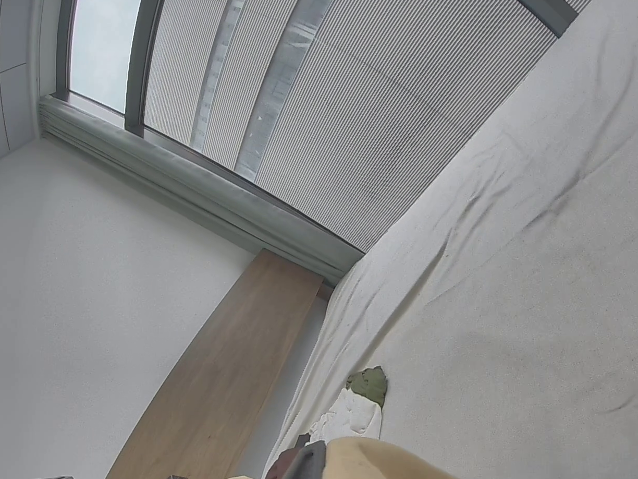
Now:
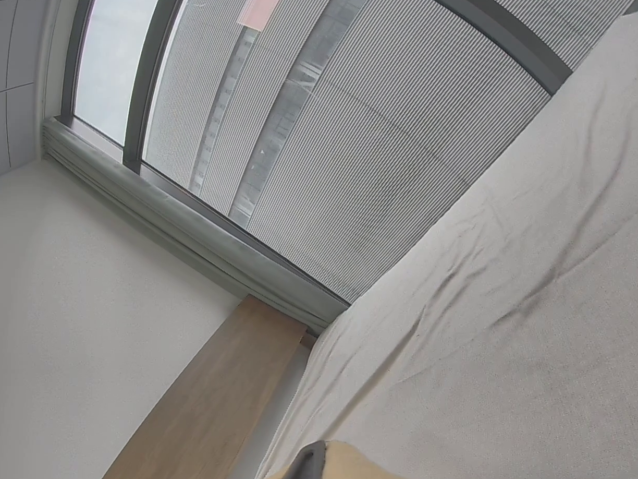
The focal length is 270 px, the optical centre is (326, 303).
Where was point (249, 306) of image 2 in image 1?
[264, 260]
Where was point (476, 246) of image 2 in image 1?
[497, 171]
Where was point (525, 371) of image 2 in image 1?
[563, 258]
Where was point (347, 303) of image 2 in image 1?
[362, 252]
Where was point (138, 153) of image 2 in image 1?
[140, 118]
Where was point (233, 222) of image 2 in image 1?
[242, 178]
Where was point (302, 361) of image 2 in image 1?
[321, 310]
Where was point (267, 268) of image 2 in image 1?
[281, 220]
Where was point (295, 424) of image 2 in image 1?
[321, 366]
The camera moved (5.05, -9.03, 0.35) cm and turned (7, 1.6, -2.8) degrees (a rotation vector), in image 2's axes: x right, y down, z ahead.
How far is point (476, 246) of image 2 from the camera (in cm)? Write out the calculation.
Match in image 1: (497, 171)
Lens distortion: too large to triangulate
Depth ≈ 56.7 cm
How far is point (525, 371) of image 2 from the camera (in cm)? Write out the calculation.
Match in image 1: (563, 258)
Lens distortion: too large to triangulate
Depth ≈ 27.9 cm
